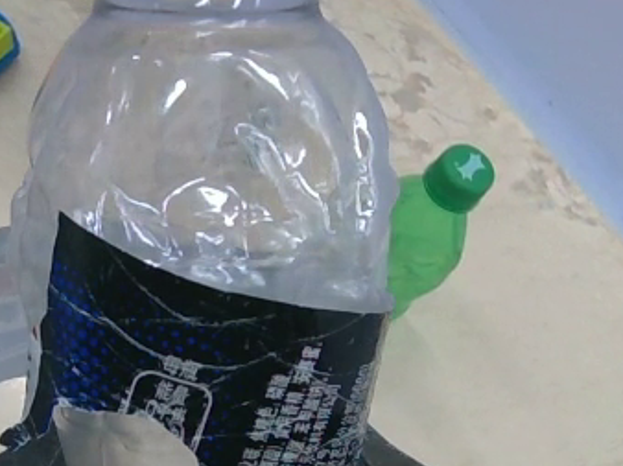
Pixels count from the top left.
Prompt: Would the centre of the photo get closer to the green cap located at (459,175) if the green cap located at (459,175) were nudged slightly rightward? Return JSON.
Response: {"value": "no"}

Prompt: If you stood in front of the camera looking at it, would the green cap located at (459,175) be on your right? Return JSON.
Response: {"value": "no"}

